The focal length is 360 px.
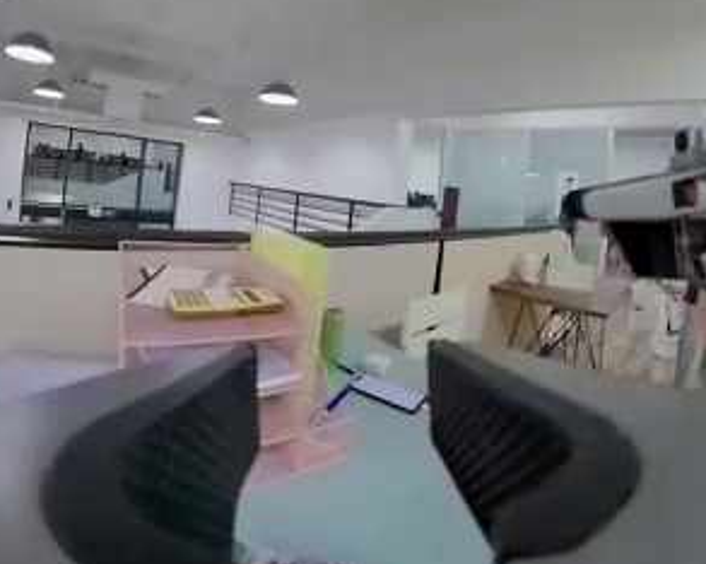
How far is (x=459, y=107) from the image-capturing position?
3524 millimetres

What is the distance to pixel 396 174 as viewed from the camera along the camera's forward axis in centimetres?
493.0

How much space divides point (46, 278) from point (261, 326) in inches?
20.45

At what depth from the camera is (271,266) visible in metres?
0.587

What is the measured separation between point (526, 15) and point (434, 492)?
406.9 cm

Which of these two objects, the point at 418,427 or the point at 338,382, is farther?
the point at 338,382

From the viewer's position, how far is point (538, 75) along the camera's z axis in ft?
9.621

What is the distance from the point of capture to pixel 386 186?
506.6 cm

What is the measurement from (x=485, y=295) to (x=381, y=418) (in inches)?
51.89

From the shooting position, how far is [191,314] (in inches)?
17.08

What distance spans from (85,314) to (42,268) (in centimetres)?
13.4

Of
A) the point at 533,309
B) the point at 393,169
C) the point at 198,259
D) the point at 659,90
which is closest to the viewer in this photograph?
the point at 198,259

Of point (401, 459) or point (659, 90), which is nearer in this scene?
point (401, 459)

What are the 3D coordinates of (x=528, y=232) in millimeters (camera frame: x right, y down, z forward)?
(1110, -267, 2183)

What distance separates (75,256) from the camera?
64.0cm

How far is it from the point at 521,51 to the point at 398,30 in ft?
5.316

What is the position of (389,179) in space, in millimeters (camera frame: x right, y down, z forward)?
(530, -1436, 5015)

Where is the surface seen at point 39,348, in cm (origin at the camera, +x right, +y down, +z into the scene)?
(-64.2, 18.2, 63.7)

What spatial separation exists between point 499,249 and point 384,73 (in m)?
3.235

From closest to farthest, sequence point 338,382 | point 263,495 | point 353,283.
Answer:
point 263,495, point 338,382, point 353,283

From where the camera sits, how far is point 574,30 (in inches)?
102.38

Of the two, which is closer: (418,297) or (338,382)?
(338,382)

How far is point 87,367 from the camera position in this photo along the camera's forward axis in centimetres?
65.8
